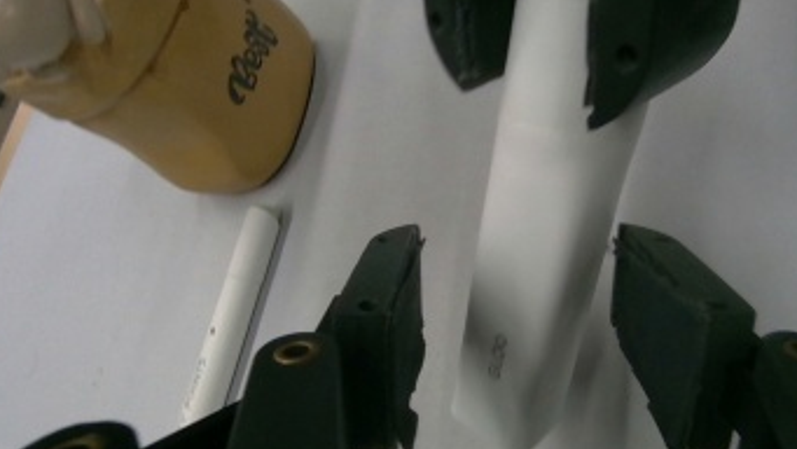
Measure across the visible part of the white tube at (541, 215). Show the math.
True size ≈ 2.0 cm
Edges: (485, 206), (610, 226)
Size in the image = √((610 − 485)² + (226 − 206)²) = 127 px
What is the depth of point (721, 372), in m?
0.064
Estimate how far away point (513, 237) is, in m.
0.081
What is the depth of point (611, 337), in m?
0.127
